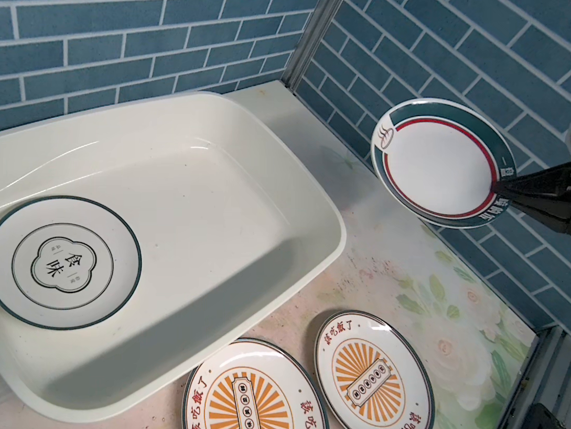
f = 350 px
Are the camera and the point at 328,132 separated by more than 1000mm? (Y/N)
N

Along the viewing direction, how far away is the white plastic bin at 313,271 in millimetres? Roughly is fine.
458mm

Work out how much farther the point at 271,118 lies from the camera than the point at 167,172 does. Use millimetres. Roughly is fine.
247mm

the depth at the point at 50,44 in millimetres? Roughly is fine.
426mm

